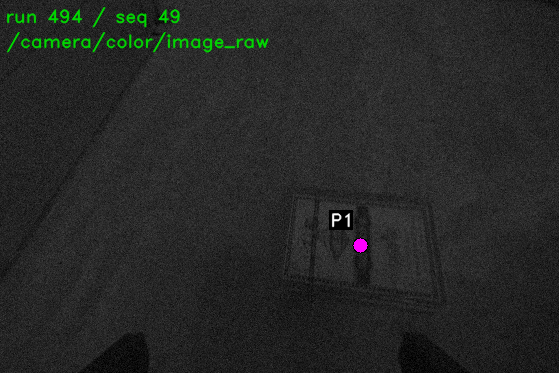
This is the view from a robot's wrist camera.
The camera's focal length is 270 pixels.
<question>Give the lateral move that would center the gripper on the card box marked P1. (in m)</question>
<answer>right 0.047 m</answer>
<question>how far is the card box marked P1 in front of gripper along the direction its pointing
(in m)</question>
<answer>0.060 m</answer>
